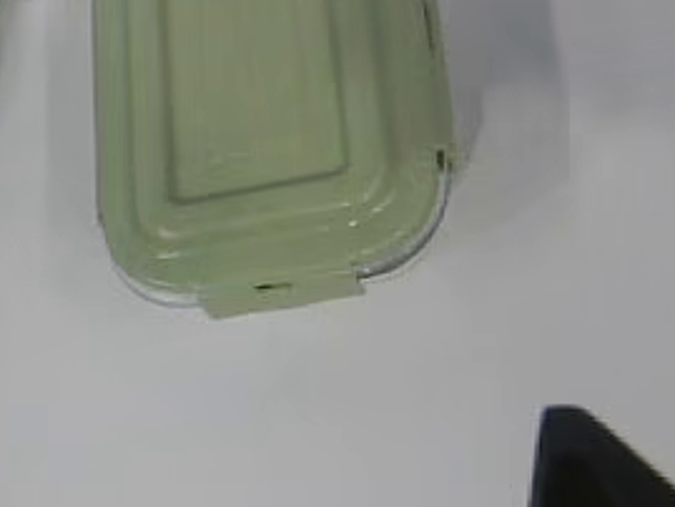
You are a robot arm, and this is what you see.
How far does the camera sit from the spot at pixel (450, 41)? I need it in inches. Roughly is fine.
Depth: 16 inches.
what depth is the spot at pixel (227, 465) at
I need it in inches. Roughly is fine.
About 15 inches from the camera.
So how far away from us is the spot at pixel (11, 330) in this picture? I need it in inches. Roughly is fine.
Close to 16 inches.
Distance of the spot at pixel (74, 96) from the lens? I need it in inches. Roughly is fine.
It's 18 inches away.
